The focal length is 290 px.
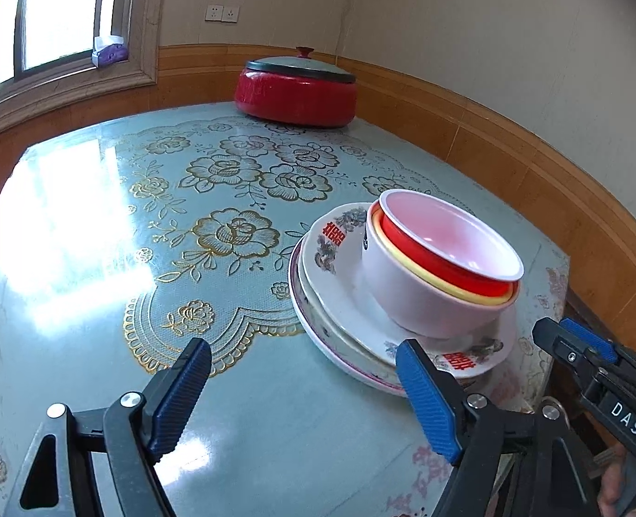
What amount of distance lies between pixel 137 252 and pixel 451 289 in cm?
27.8

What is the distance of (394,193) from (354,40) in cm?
179.8

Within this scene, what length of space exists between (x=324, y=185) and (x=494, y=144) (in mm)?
1168

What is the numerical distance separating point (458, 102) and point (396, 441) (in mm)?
1499

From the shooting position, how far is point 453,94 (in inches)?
45.31

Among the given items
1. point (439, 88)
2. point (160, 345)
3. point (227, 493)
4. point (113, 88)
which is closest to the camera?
point (227, 493)

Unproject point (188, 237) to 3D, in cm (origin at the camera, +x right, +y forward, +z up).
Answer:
(-13.7, 27.9, 2.3)

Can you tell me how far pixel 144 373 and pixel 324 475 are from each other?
0.14 m

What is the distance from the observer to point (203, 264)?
257mm

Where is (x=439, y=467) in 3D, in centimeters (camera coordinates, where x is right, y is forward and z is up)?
(9.2, 15.5, -15.3)

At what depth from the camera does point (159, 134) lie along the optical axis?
0.49 metres

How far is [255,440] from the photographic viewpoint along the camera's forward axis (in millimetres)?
153

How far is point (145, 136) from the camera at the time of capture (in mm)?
478

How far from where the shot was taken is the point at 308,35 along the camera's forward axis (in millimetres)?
1308

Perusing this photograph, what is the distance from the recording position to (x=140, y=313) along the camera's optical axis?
0.658ft

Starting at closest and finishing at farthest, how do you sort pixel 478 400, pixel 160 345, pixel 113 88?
pixel 478 400
pixel 160 345
pixel 113 88

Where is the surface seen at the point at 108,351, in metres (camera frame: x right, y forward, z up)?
(-0.160, 0.167, -0.071)

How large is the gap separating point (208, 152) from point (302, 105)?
0.903ft

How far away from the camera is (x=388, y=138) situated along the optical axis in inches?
28.91

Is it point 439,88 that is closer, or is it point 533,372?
point 533,372

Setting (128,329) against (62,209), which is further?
(62,209)

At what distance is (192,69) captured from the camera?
105.8 centimetres

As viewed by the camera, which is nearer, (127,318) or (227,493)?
(227,493)
